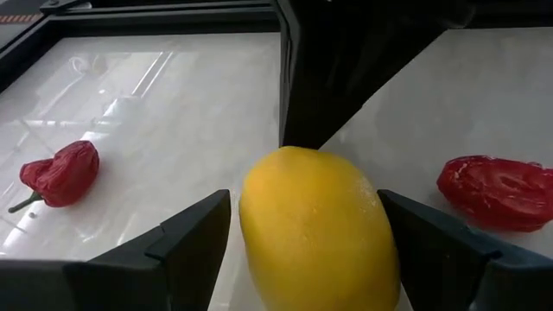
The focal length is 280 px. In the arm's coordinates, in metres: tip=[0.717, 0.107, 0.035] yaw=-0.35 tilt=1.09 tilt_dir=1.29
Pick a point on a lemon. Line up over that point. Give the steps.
Lemon: at (317, 229)
Where the gripper would land: (304, 207)
Offset right in the image ≈ 0.004 m
Offset up in the image ≈ -0.020 m
Image right, in the arm's axes = (cos(yaw), sin(yaw)) = (cos(-0.35), sin(-0.35)) = (0.939, -0.343)
Image up, in the arm's axes = (-sin(yaw), cos(yaw)) = (0.343, 0.939)
Move = offset right · image right + offset up · image up = 0.004 · (0.939, -0.343) + (-0.020) · (0.343, 0.939) = (-0.003, -0.020) m
New position = tip + move = (0.717, 0.107) + (-0.003, -0.020) = (0.714, 0.087) m
Length of the move = √((-0.003)² + (-0.020)²) = 0.02022 m
Lined up already (within 0.02 m)? 0.02022 ≥ 0.02, so no
